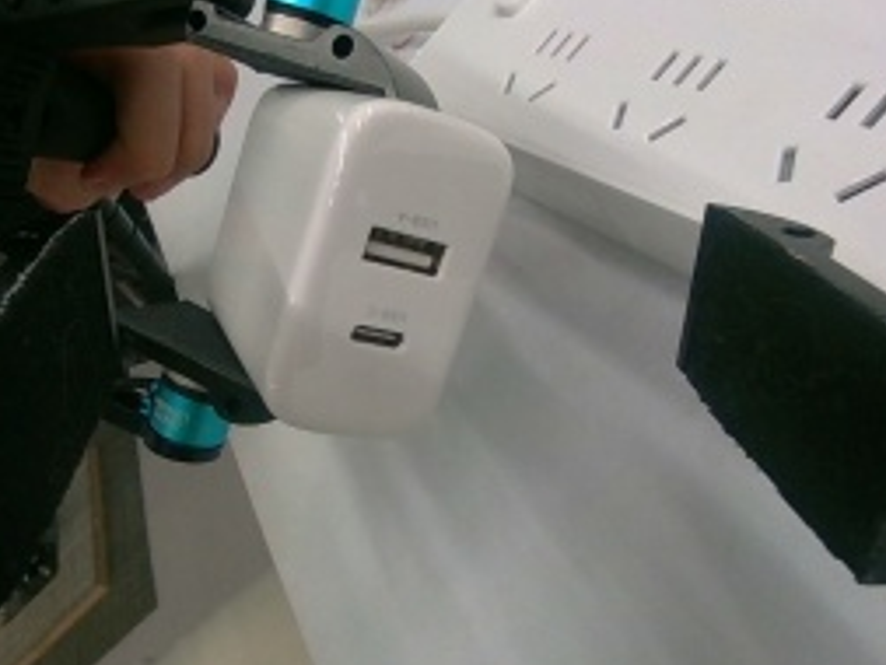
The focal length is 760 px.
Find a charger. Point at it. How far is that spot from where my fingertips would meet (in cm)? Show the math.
Where the fingertips would meet: at (398, 337), depth: about 11.2 cm
Charger: at (358, 257), depth: about 10.4 cm
Forward = object depth - fingertip depth = 10.4 - 11.2 = -0.8 cm
Right of the fingertips: about -0.6 cm
Down from the fingertips: about -1.1 cm
Straight-line distance = sqrt(forward^2 + right^2 + down^2) = sqrt((-0.8)^2 + (-0.6)^2 + (-1.1)^2) = 1.5 cm
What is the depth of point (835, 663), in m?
0.114
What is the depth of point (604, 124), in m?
0.168
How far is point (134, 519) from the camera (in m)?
1.467
